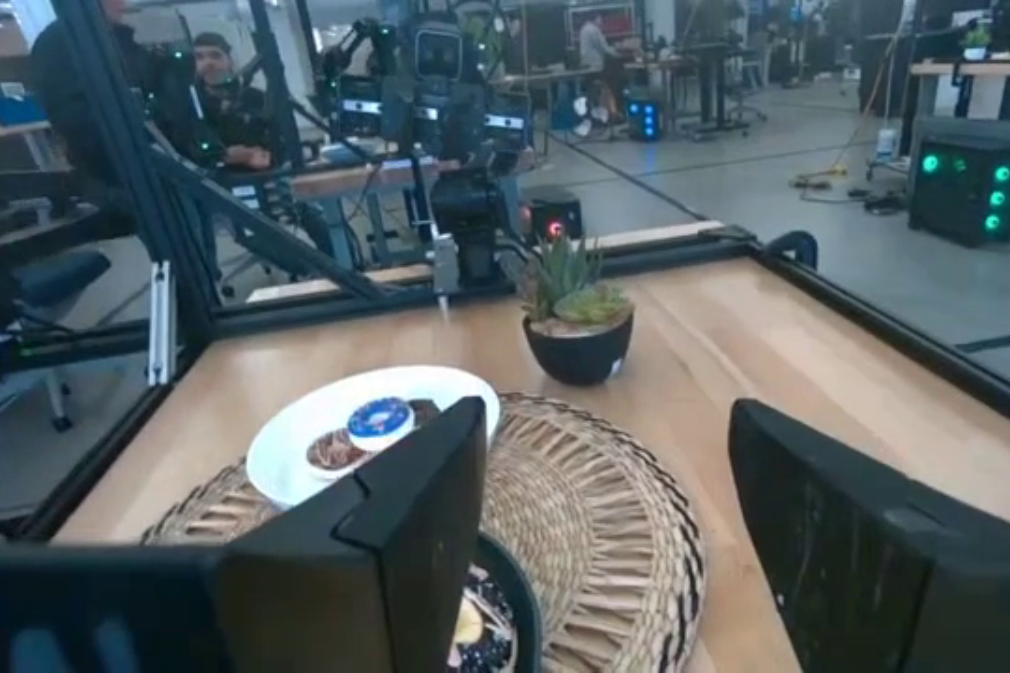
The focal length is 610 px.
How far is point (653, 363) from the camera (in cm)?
59.0
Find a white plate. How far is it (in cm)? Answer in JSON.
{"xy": [317, 414], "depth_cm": 52.1}
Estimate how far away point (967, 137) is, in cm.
320.6
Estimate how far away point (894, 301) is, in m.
2.70
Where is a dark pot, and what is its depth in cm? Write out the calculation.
Position in the image: (575, 357)
Opposite edges: (534, 353), (628, 349)
Span in pixels = sqrt((628 - 534)^2 + (353 - 349)^2) = 94 px
Physical span: about 8.5 cm
Distance = focal length * physical span / span in pixels = 610 * 8.5 / 94 = 55.2 cm
